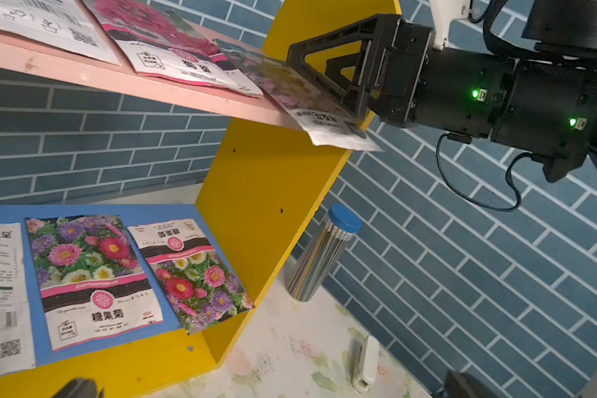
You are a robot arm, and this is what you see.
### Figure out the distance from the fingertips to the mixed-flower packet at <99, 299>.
36.3 cm

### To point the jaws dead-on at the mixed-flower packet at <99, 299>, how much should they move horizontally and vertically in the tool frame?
18.6 cm left; 20.4 cm down

